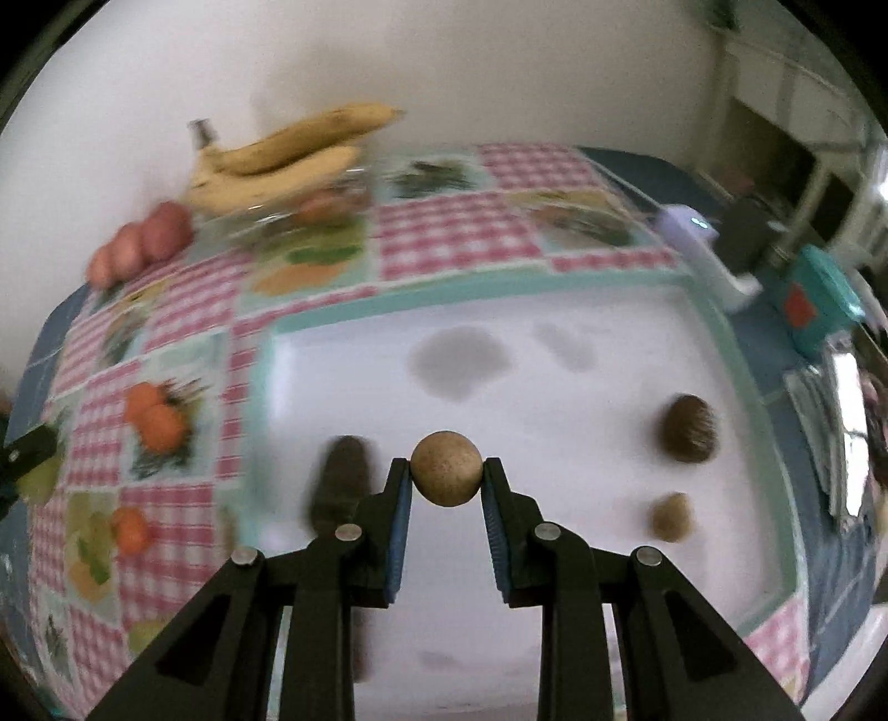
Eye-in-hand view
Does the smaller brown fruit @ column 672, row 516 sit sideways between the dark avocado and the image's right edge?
yes

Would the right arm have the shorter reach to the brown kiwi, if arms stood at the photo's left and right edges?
yes

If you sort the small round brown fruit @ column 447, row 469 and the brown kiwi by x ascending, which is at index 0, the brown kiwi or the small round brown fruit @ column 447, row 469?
the small round brown fruit

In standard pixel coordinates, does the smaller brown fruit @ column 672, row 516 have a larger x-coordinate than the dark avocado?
yes

